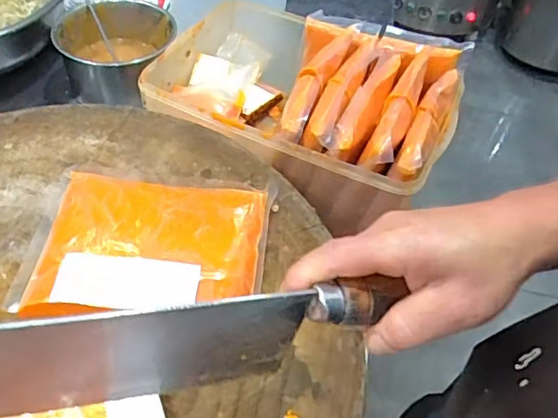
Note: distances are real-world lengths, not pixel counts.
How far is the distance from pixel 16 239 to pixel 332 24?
415 mm

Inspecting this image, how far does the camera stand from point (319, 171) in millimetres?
503

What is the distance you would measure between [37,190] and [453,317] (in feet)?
1.159

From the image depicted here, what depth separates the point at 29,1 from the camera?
0.661 m

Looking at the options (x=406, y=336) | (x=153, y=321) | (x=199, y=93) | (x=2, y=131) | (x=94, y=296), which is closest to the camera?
(x=153, y=321)

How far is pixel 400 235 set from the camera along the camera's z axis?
284 mm

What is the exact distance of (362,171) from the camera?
1.587 ft

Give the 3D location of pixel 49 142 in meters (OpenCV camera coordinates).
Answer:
(-0.218, -0.063, 0.484)

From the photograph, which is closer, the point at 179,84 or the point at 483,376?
the point at 483,376

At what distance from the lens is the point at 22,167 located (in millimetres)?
463

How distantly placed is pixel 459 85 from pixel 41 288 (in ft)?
1.514

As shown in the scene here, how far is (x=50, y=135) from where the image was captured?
0.487 meters

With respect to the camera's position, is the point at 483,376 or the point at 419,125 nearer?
the point at 483,376

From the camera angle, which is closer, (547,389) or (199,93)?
(547,389)

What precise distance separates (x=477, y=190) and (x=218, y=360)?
1686 mm

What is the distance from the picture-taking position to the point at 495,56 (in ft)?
7.637

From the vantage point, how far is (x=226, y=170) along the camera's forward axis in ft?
1.598

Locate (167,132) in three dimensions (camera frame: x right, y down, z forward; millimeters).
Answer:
(-110, -75, 511)

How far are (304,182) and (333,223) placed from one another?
5.6 centimetres

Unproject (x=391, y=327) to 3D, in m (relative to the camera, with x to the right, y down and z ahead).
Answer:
(0.057, 0.061, 0.288)

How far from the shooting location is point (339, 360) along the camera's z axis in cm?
38.7

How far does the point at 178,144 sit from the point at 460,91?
1.011ft

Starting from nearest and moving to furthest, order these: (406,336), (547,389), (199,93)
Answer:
(547,389)
(406,336)
(199,93)
